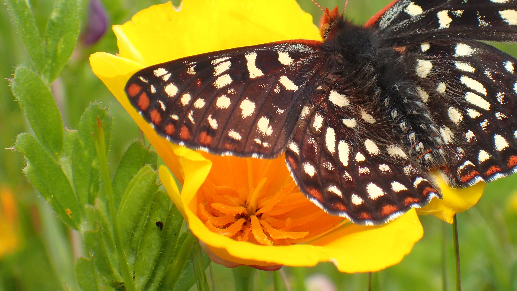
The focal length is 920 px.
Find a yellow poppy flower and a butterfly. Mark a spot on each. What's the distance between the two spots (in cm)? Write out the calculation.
Yellow poppy flower: at (248, 183), depth ≈ 8.6 cm
Butterfly: at (384, 87), depth ≈ 9.3 cm
Offset in the image plane ≈ 1.6 cm
Depth offset = 9.3 - 8.6 = 0.7 cm
Total distance = √(offset in the image plane² + depth offset²) = √(1.6² + 0.7²) = 1.7 cm
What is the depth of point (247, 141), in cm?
8.0
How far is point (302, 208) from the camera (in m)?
0.09
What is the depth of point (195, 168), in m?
0.07
